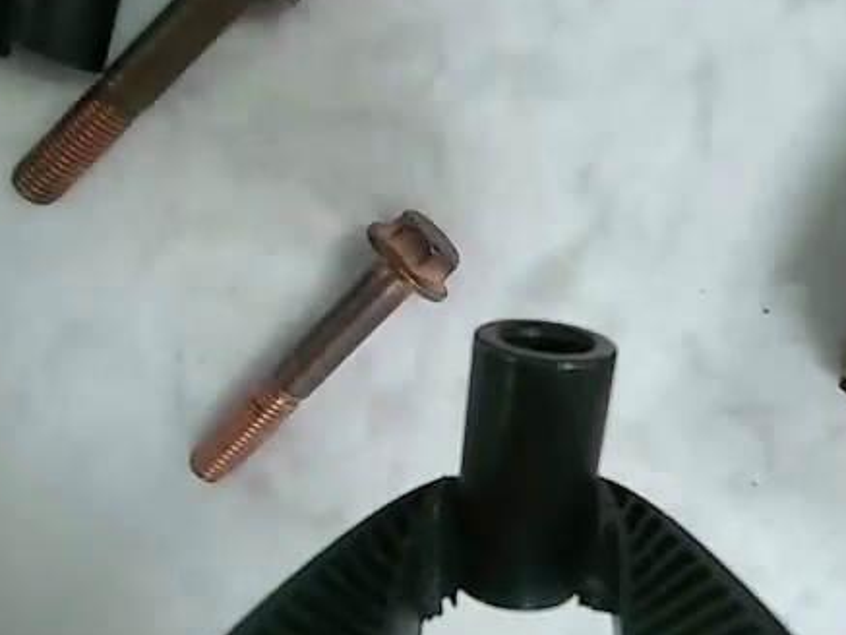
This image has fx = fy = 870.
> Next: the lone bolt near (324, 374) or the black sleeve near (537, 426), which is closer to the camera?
the black sleeve
